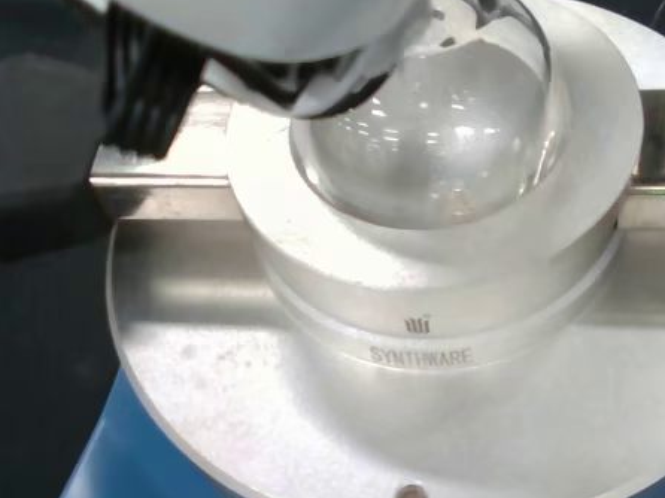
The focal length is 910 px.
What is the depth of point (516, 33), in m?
0.152
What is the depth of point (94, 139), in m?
0.184
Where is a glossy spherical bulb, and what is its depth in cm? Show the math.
Location: (458, 134)
Opposite edges: (352, 214), (541, 31)
Size in pixels = sqrt((541 - 352)^2 + (214 - 31)^2) = 263 px
Actual size ≈ 4.5 cm
Distance = focal length * actual size / size in pixels = 910 * 4.5 / 263 = 15.6 cm
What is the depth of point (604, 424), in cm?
16.7
